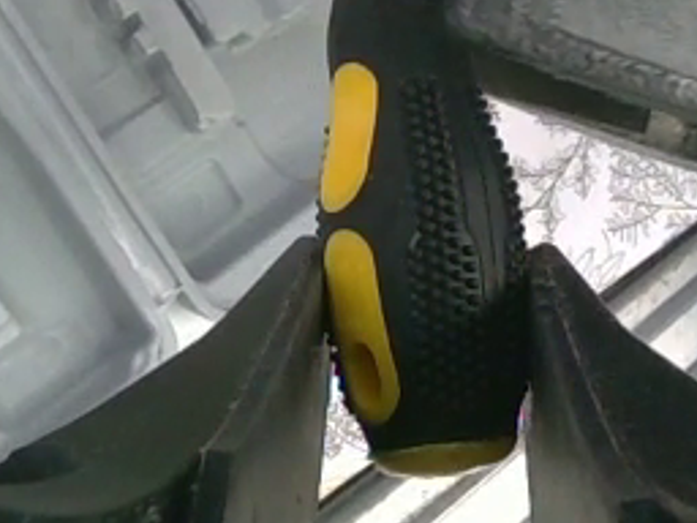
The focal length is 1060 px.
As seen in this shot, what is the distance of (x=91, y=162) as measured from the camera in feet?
0.94

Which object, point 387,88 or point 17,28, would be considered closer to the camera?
point 387,88

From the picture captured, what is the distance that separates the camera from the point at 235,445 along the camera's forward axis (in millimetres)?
81

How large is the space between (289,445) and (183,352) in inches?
0.57

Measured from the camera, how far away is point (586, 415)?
0.289 feet

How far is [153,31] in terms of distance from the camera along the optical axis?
0.30 m

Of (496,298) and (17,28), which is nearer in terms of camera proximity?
(496,298)

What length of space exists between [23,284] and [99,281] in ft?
0.07

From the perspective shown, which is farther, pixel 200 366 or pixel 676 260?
pixel 676 260

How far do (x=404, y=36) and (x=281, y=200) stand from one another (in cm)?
20.3

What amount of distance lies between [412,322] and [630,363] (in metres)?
0.03

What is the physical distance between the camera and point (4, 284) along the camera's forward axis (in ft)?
0.94

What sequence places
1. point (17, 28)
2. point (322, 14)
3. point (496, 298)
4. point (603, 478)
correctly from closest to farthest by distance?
point (603, 478), point (496, 298), point (17, 28), point (322, 14)

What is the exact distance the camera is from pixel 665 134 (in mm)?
164

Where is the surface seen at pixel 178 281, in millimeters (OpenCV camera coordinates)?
(-46, 5, 299)

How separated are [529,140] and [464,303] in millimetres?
286

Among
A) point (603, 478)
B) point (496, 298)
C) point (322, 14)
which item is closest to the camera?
point (603, 478)

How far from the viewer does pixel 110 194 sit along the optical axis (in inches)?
11.42

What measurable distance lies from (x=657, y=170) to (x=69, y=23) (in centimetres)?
25.1

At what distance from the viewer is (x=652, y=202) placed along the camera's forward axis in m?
0.43

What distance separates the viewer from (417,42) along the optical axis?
0.13 meters

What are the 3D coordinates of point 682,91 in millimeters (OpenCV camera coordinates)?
(38, -20, 118)

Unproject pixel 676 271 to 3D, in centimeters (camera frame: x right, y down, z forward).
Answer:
(13.8, 0.4, 43.8)
